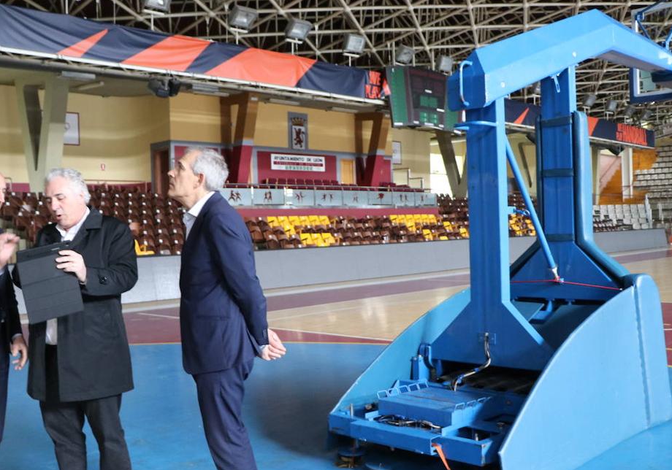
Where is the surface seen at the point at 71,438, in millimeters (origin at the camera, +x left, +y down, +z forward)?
(1354, 1044, 3592)

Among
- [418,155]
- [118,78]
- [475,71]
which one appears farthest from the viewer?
[418,155]

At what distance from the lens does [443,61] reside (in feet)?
83.6

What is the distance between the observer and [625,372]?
15.3 feet

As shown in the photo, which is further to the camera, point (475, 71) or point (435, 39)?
point (435, 39)

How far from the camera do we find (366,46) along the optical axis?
27.3 m

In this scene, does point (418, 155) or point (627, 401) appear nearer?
point (627, 401)

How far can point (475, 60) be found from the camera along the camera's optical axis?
13.9 feet

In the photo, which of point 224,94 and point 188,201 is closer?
point 188,201

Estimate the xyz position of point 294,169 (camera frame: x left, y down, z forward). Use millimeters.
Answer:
(1729, -2676, 29431)

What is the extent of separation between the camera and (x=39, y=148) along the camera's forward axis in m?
22.4

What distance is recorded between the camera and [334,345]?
8994mm

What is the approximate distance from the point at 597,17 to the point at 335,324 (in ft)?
22.5

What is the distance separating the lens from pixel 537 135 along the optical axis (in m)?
5.42

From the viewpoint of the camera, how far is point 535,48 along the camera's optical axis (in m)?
4.45

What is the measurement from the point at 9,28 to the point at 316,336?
9062 mm

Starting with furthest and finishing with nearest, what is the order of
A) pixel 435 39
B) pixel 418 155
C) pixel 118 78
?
1. pixel 418 155
2. pixel 435 39
3. pixel 118 78

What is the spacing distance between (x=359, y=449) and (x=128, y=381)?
168cm

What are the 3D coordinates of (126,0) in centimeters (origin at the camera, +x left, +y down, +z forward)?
(639, -716, 2185)

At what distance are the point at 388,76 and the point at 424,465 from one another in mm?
19037

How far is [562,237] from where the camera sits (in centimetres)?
531

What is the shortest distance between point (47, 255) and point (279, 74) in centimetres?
1646

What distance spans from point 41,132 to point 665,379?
2084cm
